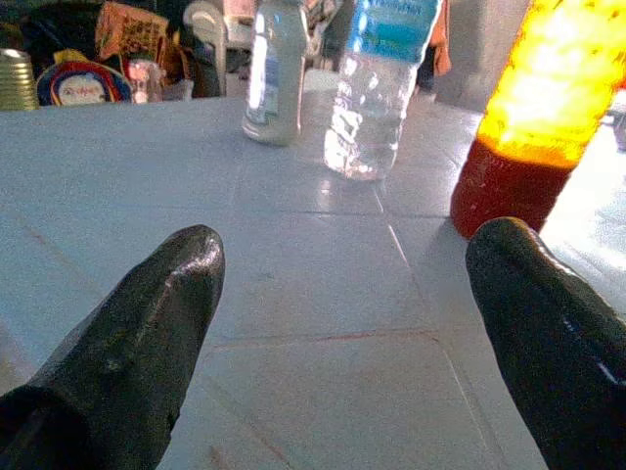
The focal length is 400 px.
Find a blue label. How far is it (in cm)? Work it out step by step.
Location: (394, 31)
Endpoints: (353, 17), (431, 32)
Size in pixels = sqrt((431 - 353)**2 + (32 - 17)**2) = 79 px
Real size ~ 5.6 cm
Distance from the camera = focal length * real size / size in pixels = 400 * 5.6 / 79 = 28.4 cm
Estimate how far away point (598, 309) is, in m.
0.065
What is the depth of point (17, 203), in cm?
21.9
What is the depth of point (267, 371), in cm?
14.9
